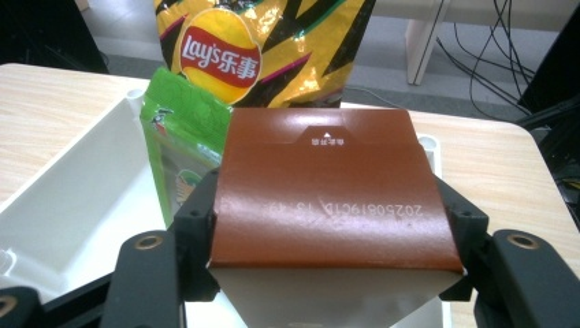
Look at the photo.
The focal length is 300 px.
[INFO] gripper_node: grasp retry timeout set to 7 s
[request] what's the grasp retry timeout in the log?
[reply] 7 s
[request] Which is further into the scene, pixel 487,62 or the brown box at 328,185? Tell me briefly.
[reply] Of pixel 487,62 and the brown box at 328,185, the one sitting further away is pixel 487,62.
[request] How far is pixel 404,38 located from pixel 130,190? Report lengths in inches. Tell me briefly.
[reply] Between pixel 404,38 and pixel 130,190, the distance is 79.3 in.
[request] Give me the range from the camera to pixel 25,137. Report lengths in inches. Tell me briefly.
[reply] The distance between the lens and pixel 25,137 is 14.5 in.
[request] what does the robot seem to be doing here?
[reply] picking or placing a packaged item at a bin
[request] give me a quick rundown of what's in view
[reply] A brown and white box sits between two dark gripper fingers, above a white bin on a light wood table. Behind it are a green package and a yellow and black Lay's bag that appears upside down. There are some loose black cables in the background on the right.
